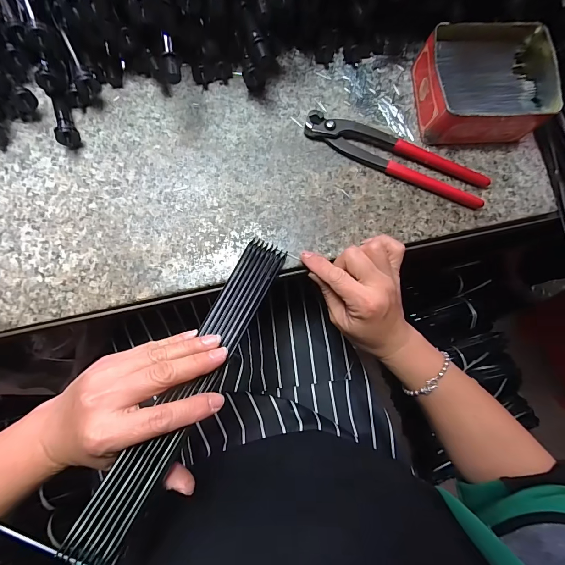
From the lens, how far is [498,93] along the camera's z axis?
0.324 meters

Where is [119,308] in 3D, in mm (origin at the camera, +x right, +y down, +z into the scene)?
(-150, 24, 293)

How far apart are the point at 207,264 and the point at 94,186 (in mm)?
132

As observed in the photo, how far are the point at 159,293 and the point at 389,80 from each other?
329 millimetres

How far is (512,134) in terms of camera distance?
0.331 meters

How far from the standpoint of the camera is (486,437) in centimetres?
29.3

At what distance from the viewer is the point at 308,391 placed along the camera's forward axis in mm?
424

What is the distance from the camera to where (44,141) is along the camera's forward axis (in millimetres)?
306

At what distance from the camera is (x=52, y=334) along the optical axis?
2.120 ft

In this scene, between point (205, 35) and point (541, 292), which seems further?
point (541, 292)

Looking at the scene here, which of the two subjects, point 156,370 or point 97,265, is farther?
point 97,265

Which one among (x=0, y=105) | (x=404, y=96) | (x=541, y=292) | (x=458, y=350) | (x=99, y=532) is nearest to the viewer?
(x=99, y=532)

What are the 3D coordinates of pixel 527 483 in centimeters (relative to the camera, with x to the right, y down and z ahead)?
(21.7, 17.8, 28.2)

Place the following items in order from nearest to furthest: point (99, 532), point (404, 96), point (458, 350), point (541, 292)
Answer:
1. point (99, 532)
2. point (404, 96)
3. point (458, 350)
4. point (541, 292)

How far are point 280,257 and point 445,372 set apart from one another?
194 millimetres

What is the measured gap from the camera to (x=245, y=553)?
26.1cm

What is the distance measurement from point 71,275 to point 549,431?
1705 millimetres

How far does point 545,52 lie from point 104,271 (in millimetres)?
475

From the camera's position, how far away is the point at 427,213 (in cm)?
32.7

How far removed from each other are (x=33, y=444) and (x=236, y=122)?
0.324 m

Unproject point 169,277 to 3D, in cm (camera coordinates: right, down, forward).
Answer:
(-10.6, -0.5, 29.8)

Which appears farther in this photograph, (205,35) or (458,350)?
(458,350)

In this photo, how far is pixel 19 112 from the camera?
30.2 centimetres
